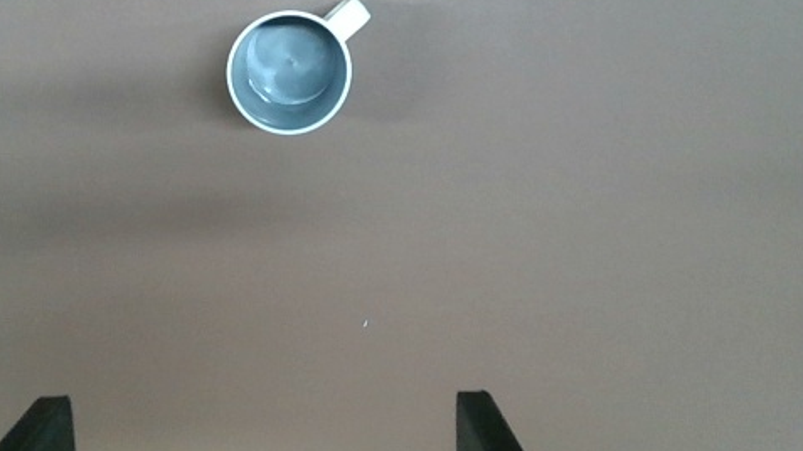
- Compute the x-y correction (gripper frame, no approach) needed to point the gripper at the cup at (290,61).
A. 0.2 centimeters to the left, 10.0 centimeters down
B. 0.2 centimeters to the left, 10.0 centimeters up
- B
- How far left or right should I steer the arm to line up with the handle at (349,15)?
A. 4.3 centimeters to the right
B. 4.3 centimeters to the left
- A
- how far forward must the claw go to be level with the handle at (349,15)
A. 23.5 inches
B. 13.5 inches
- B
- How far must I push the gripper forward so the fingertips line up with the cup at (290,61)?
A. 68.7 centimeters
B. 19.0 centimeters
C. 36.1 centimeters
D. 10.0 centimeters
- C
